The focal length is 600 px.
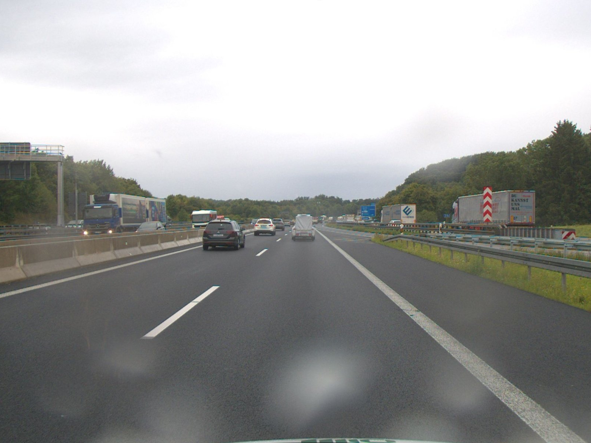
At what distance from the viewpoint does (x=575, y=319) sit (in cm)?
944

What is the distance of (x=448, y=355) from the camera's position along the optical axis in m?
6.74

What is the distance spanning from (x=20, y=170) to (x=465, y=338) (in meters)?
60.9

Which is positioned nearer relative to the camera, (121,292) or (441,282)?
(121,292)

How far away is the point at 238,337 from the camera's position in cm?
785

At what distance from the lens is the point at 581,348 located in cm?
729

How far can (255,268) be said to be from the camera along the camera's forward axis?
19061 mm

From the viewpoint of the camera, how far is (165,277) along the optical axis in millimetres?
15790

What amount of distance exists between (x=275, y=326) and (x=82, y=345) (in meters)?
2.69

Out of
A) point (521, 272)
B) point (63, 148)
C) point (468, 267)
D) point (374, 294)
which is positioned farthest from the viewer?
point (63, 148)

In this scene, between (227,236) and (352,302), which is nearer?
(352,302)

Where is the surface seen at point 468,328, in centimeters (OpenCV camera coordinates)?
(251, 149, 859)

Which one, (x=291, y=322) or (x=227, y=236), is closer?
(x=291, y=322)

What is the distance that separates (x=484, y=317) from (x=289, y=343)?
12.4 feet

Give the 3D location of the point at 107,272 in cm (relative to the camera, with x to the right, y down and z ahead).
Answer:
(-532, 139, 1709)

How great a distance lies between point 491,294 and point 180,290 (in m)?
6.73

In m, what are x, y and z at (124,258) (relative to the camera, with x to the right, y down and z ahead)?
(-6.42, 1.32, 22.64)

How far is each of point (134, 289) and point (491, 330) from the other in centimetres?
793

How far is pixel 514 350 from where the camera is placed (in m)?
7.08

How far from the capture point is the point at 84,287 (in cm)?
1353

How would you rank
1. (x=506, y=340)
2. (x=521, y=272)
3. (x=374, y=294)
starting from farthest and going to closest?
(x=521, y=272) > (x=374, y=294) > (x=506, y=340)

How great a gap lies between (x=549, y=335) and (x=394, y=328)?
2.13 meters

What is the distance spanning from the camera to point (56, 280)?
15.4m
